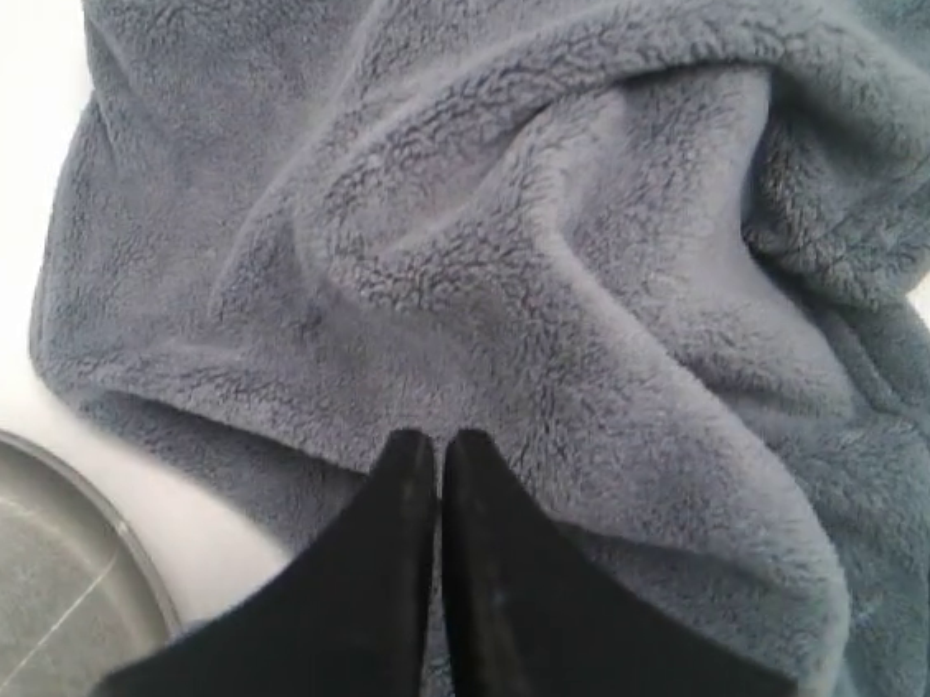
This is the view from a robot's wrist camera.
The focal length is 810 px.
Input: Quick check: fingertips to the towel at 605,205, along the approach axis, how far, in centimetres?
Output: 6.4
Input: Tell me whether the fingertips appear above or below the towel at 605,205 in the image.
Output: below
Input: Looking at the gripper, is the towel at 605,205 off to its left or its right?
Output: right
